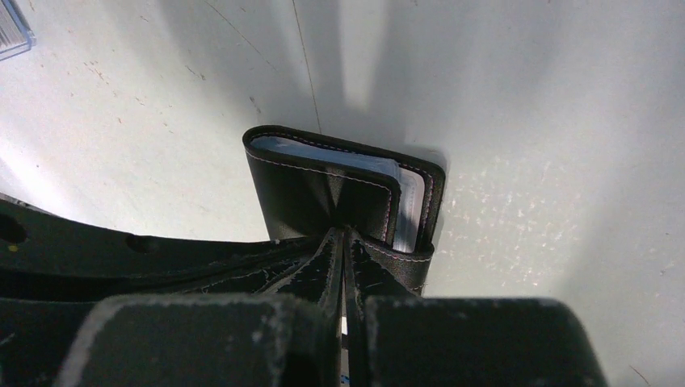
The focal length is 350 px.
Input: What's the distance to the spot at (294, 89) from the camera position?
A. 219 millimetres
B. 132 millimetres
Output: B
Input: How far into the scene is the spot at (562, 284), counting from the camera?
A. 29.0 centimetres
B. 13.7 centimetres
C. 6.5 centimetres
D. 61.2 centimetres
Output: B
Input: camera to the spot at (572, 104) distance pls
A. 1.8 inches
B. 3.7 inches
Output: B
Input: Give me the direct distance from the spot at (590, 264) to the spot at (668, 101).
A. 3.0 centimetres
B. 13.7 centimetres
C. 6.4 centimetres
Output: C
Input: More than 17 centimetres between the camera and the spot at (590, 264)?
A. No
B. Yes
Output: A
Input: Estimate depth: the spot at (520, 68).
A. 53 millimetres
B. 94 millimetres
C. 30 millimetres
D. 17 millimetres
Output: B
